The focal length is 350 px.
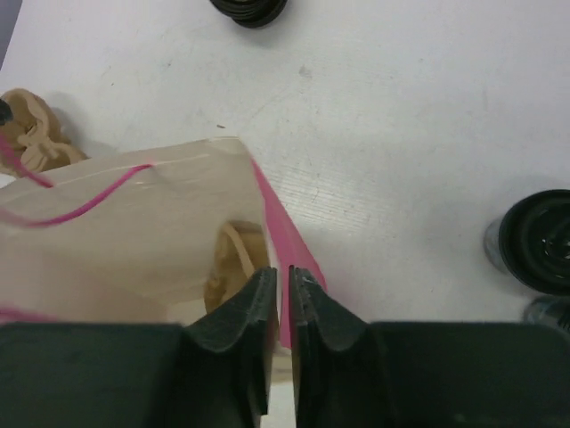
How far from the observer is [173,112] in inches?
18.88

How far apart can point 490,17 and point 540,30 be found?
0.055 metres

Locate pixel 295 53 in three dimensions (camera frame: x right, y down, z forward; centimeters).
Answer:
(1.6, -20.5, 45.2)

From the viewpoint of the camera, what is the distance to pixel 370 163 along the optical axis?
420 millimetres

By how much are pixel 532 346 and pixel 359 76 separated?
0.445 m

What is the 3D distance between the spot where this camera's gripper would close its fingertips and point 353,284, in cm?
28.2

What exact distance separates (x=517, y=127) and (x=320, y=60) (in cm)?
24.4

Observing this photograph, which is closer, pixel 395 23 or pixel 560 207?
pixel 560 207

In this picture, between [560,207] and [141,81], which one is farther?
[141,81]

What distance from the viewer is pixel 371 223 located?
16.25 inches

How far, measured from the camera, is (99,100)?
1.661 feet

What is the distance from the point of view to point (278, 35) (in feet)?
1.504

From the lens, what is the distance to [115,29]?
0.511 metres

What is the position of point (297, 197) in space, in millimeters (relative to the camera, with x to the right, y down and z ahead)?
(17, -19, 434)

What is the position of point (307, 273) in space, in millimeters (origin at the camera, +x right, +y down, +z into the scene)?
(9, 22, 128)

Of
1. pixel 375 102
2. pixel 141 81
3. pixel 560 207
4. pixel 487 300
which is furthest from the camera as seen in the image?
pixel 141 81

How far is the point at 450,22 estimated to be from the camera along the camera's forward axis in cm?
41.6

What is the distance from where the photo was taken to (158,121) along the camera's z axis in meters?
0.483

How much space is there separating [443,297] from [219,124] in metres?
0.345

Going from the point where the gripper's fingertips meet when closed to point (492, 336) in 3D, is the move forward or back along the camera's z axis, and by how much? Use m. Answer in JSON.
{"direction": "back", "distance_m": 0.116}

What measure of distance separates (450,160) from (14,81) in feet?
2.114

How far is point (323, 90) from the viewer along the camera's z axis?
1.442 ft

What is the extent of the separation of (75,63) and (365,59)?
42.5 centimetres

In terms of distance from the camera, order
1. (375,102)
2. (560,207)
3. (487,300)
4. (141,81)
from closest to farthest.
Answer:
1. (560,207)
2. (487,300)
3. (375,102)
4. (141,81)

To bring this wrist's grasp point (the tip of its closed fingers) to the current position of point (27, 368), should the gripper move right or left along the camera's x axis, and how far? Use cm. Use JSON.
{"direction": "left", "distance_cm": 2.0}

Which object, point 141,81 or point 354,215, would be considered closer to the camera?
point 354,215

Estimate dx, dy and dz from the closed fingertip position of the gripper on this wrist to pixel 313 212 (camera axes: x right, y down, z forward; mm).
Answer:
(39, -19, 279)
